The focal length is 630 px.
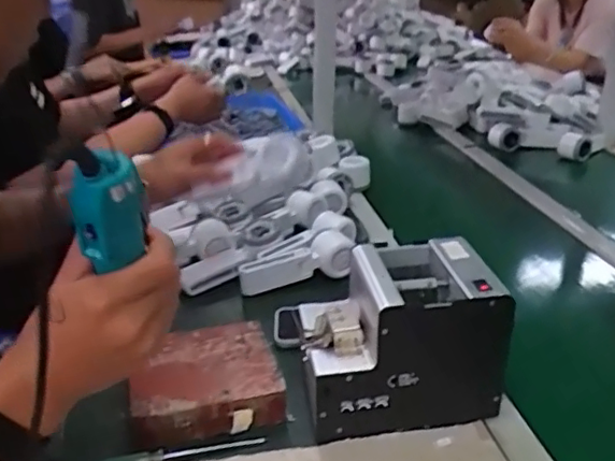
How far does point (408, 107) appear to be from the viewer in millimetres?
1517

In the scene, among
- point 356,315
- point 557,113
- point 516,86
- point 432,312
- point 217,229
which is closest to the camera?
point 432,312

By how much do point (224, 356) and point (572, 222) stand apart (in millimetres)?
1103

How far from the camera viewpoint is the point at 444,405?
1.942 ft

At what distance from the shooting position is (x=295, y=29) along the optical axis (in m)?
2.050

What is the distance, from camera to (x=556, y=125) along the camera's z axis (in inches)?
54.91

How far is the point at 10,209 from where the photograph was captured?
2.384ft

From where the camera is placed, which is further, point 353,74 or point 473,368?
point 353,74

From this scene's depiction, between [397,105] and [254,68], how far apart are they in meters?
0.630

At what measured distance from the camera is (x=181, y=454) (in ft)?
1.856

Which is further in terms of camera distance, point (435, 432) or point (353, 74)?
point (353, 74)

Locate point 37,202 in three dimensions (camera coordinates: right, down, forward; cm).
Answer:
(-31.2, -3.2, 72.9)

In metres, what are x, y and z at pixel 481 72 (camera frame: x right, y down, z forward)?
(0.442, -0.402, 1.598)

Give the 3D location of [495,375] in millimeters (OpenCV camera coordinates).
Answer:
(175, 136, 580)

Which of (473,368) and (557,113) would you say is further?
(557,113)

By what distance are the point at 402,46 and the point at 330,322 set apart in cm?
173.1

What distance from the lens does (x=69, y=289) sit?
40.9 centimetres

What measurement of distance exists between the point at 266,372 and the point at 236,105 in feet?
3.109

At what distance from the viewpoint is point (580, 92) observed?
1.612 metres

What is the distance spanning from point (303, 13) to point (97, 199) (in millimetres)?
1752

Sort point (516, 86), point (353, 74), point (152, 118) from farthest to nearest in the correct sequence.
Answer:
point (353, 74)
point (516, 86)
point (152, 118)

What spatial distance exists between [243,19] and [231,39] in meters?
0.136

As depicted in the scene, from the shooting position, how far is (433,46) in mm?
2213
